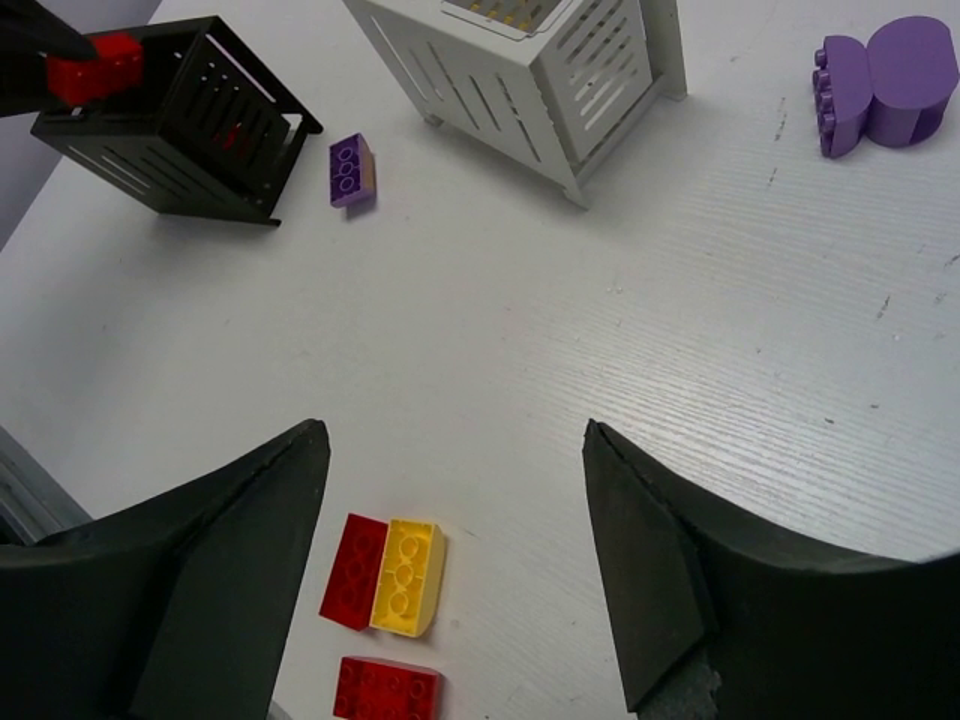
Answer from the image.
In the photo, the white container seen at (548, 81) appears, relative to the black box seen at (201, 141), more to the right.
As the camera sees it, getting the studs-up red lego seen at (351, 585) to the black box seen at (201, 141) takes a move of 0.14 metres to the left, 0.31 metres up and 0.09 metres forward.
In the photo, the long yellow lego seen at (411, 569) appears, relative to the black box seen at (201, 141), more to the right.
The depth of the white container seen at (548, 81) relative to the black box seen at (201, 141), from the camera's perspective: closer.
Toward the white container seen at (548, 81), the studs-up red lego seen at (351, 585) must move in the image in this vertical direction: up.
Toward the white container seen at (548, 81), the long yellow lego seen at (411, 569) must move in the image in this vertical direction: up.
